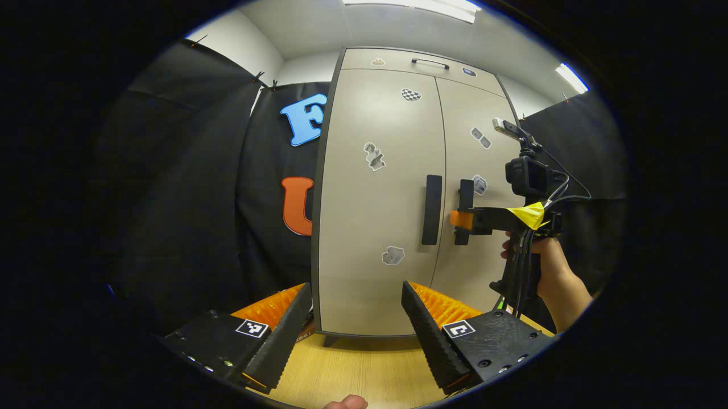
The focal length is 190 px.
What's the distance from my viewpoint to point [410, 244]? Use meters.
0.352 m
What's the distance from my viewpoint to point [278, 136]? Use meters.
0.766 m
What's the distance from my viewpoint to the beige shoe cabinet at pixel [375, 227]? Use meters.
0.351 m
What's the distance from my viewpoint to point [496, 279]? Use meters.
0.347 m
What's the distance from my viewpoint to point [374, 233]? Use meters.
0.352 m
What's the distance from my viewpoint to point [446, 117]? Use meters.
0.332 m
